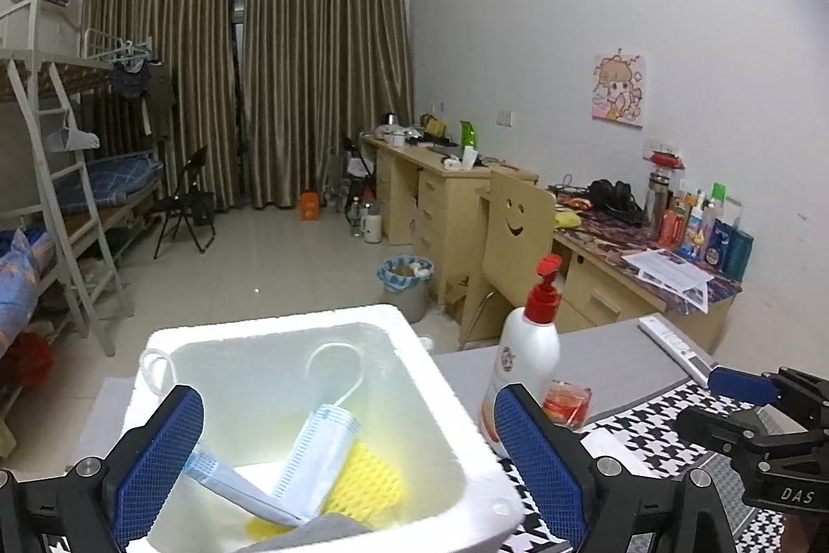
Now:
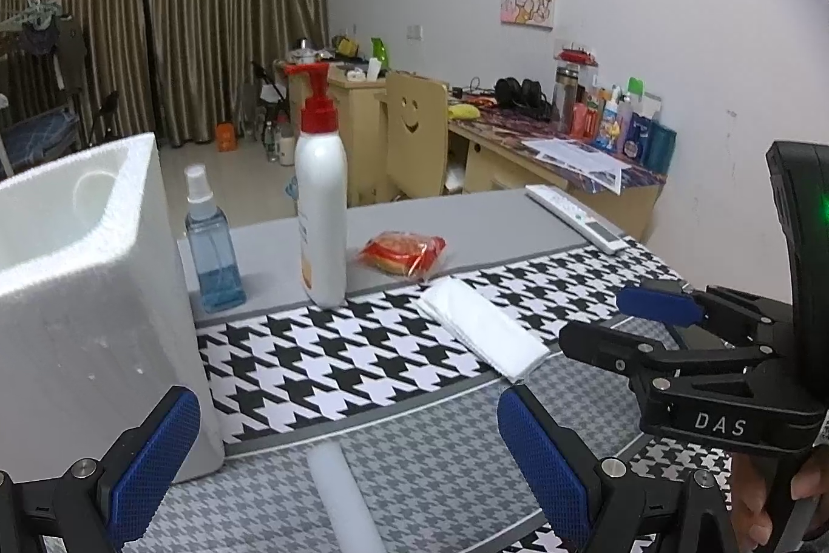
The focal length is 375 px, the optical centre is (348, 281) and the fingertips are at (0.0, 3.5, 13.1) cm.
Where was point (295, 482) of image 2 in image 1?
out of view
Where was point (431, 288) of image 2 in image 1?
[587, 436]
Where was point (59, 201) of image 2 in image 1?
[286, 364]
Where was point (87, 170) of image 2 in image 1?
[324, 339]
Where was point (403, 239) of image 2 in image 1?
[561, 390]
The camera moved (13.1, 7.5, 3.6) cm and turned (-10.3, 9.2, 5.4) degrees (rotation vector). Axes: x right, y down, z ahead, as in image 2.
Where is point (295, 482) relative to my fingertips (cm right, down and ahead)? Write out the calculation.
Same point in image 1: out of view, so can't triangulate
Estimated depth ≈ 19.9 cm
Right of the camera ≈ -3.1 cm
Down from the camera ≈ 12.1 cm
Offset = (right, down, depth) - fingertips = (-3.1, 12.1, 19.9) - (0.0, 3.5, 13.1) = (-3.1, 8.6, 6.8) cm
If I closed now, would that point be between the fingertips? no
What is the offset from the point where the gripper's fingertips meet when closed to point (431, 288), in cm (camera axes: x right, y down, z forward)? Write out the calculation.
Same point in image 1: (587, 436)
Lens distortion: too large to triangulate
Estimated depth ≈ 32.9 cm
Right of the camera = (x - centre x) × depth / focal length = (431 - 348) × 32.9 / 375 = 7.3 cm
Down from the camera = (y - centre y) × depth / focal length = (288 - 281) × 32.9 / 375 = 0.6 cm
Offset = (right, down, depth) - fingertips = (7.3, 0.6, 32.9) - (0.0, 3.5, 13.1) = (7.3, -2.9, 19.8) cm
If I closed now, would that point be between the fingertips? no
